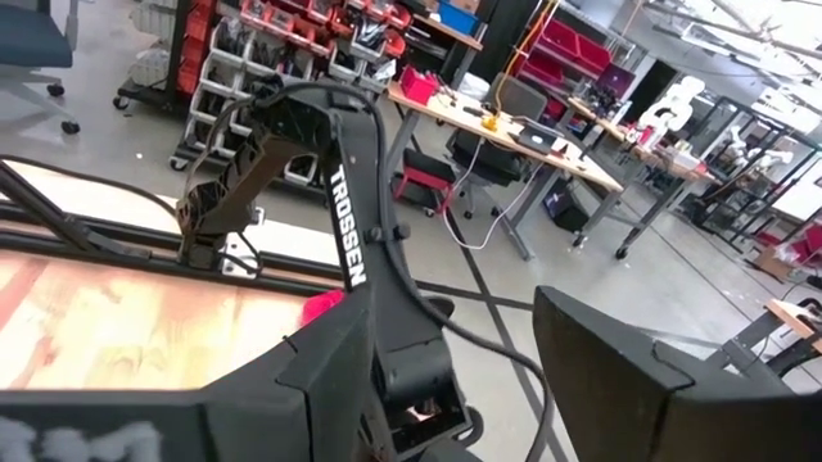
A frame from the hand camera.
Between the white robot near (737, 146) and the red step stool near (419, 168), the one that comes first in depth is the red step stool.
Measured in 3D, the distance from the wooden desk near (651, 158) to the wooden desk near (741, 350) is 1858mm.
